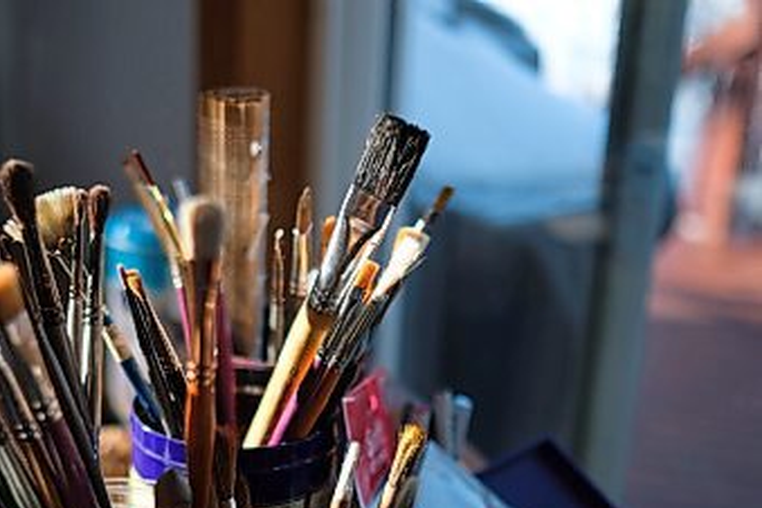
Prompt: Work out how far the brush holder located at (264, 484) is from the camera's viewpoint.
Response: 80.8 cm.

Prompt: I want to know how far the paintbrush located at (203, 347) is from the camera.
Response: 73.7 cm.

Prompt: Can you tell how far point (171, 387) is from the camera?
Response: 81.4 cm.

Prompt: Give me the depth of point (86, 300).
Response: 81.3 cm.

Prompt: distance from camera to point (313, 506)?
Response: 82.7 cm.

